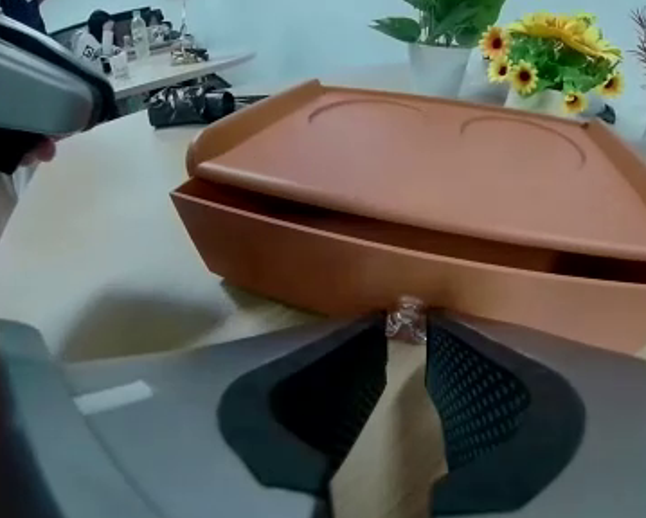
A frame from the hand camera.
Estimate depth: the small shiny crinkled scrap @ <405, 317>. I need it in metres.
Roughly 0.122m.
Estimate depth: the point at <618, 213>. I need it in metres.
Roughly 0.079m.
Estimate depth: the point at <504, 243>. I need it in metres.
Roughly 0.095m.
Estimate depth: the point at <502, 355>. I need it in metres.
Roughly 0.069m.
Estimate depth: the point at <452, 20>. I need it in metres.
Roughly 0.253m.
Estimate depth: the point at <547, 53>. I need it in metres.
Roughly 0.161m.
